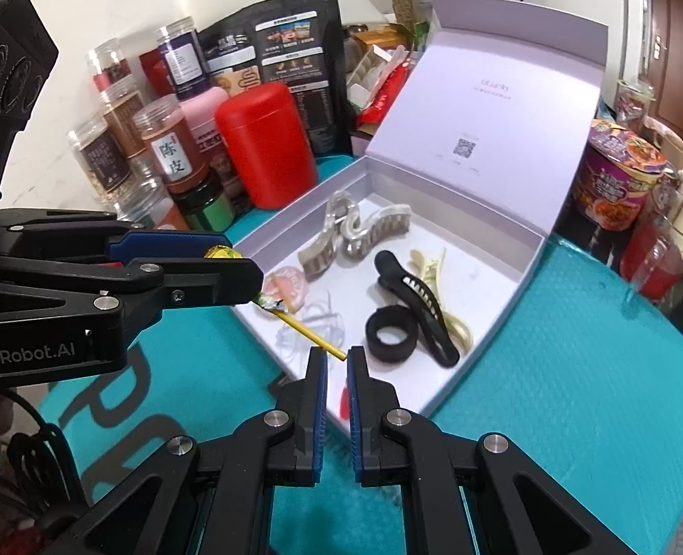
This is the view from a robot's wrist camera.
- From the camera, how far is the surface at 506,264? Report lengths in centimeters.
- About 28.7 centimeters.
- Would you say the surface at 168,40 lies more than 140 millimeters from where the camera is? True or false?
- True.
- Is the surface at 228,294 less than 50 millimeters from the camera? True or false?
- False.
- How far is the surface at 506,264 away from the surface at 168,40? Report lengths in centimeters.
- The distance is about 49.5 centimeters.
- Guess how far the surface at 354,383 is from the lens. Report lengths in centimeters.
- 9.6 centimeters from the camera.
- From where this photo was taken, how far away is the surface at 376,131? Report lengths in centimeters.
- It's about 34.5 centimeters away.
